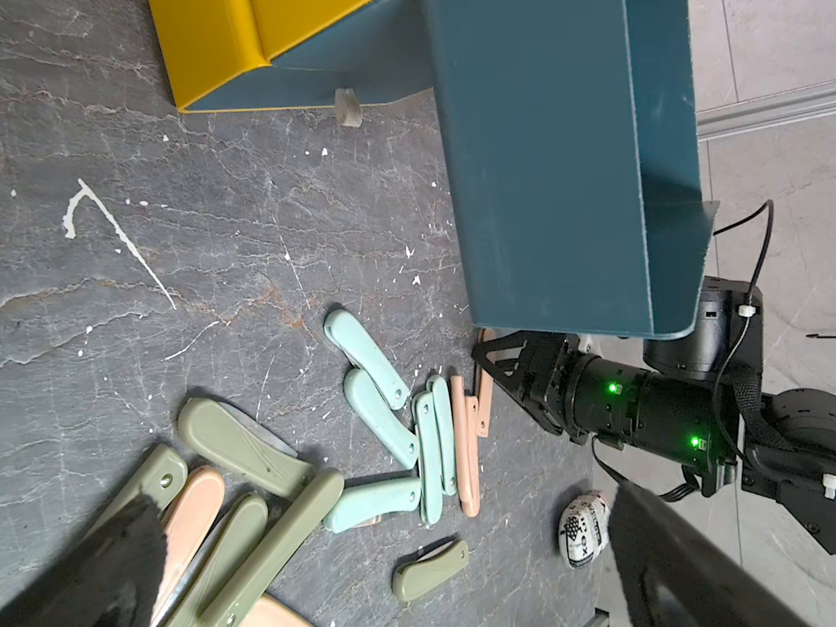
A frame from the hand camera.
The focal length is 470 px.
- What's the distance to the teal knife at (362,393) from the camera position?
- Around 12.7 inches.
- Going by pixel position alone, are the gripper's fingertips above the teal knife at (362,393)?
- No.
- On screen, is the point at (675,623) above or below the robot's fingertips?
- The point at (675,623) appears below the robot's fingertips in the image.
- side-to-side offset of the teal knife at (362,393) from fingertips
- 0.8 inches left or so.
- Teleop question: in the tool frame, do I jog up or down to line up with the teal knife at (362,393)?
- You'd move down.
